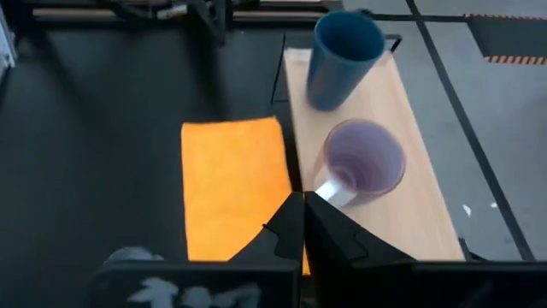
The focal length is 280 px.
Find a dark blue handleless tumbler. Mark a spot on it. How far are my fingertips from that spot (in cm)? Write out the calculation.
Where the fingertips would meet: pixel (301, 203), depth ~ 10.9 cm
Dark blue handleless tumbler: pixel (348, 37), depth ~ 36.3 cm
Ahead = object depth - fingertip depth = 36.3 - 10.9 = 25.4 cm
Right of the fingertips ~ 8.6 cm
Down from the fingertips ~ -17.4 cm
Distance = sqrt(ahead**2 + right**2 + down**2) = sqrt(25.4**2 + 8.6**2 + (-17.4)**2) = 32.0 cm
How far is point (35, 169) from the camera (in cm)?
47.6
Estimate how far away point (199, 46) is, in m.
0.630
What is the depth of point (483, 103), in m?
1.813
